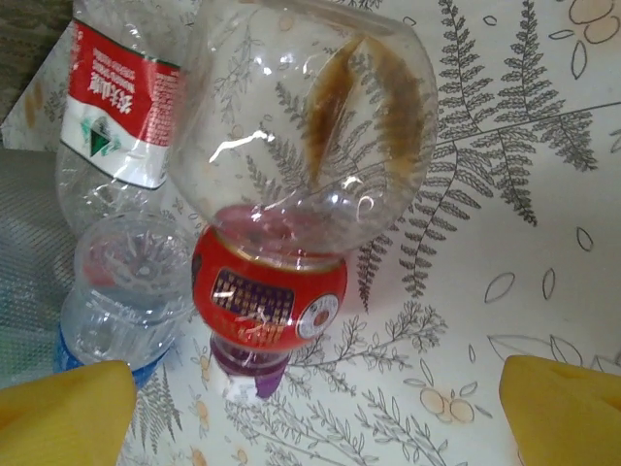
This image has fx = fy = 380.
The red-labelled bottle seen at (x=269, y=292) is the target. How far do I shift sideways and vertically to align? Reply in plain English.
1.4 centimeters to the left and 0.7 centimeters up to line up with the red-labelled bottle seen at (x=269, y=292).
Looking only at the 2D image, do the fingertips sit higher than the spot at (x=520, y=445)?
Yes.
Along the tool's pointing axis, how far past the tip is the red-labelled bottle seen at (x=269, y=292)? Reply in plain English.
Roughly 2.6 centimeters ahead of the tips.
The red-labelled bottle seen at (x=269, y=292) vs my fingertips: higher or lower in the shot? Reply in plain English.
The red-labelled bottle seen at (x=269, y=292) is higher in the shot.
